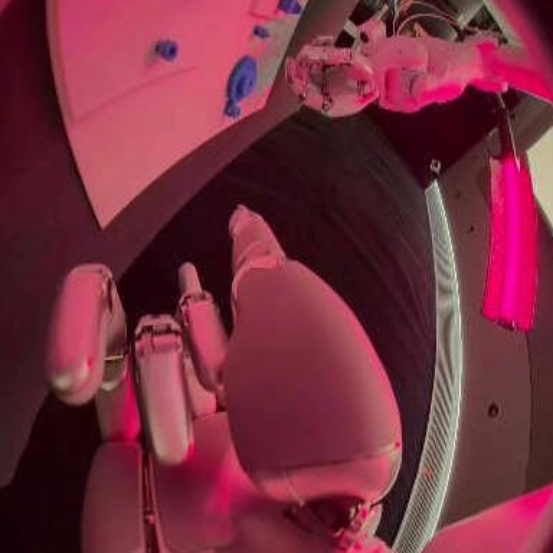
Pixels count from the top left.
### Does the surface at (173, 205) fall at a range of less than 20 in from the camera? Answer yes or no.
Yes.

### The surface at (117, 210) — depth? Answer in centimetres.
17.1 cm.

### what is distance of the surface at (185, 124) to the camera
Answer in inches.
8.0 in.

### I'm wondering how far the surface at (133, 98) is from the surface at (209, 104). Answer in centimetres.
13.1 cm.

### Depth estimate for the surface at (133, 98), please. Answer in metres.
0.111 m.

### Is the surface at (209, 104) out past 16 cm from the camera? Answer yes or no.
Yes.

